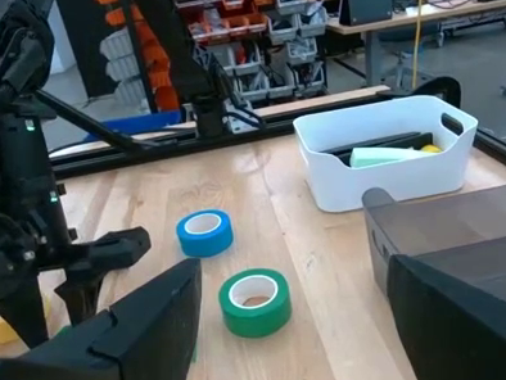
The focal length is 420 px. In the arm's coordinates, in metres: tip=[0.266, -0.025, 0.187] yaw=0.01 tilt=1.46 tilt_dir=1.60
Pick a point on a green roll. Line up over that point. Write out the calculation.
Green roll: pixel (254, 303)
Spot straight below the gripper: below the picture
Gap right in the picture: about -0.038 m
Gap up in the picture: about 0.188 m
Picture right, in the arm's axes = (cos(yaw), sin(yaw)) = (cos(0.01), sin(0.01)) = (1.000, 0.010)
Picture up, in the arm's axes = (-sin(yaw), cos(yaw)) = (-0.010, 1.000)
Move = gap right * picture right + gap up * picture up = -0.038 * (1.000, 0.010) + 0.188 * (-0.010, 1.000) = (-0.040, 0.188) m
Target = tip + move = (0.266, -0.025) + (-0.040, 0.188) = (0.226, 0.163) m
Length of the move = sqrt((-0.040)^2 + 0.188^2) = 0.192 m
Lined up before moving (within 0.02 m)? 0.192 >= 0.02, so no
